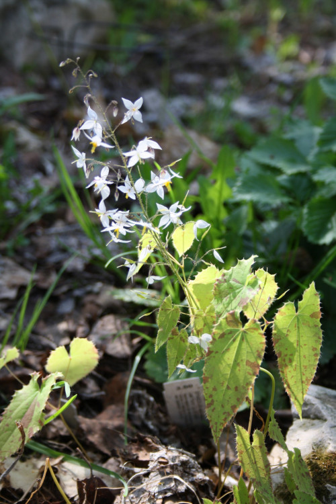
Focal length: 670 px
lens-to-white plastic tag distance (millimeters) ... 662
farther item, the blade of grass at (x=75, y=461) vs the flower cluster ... blade of grass
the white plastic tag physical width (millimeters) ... 48
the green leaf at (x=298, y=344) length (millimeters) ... 100
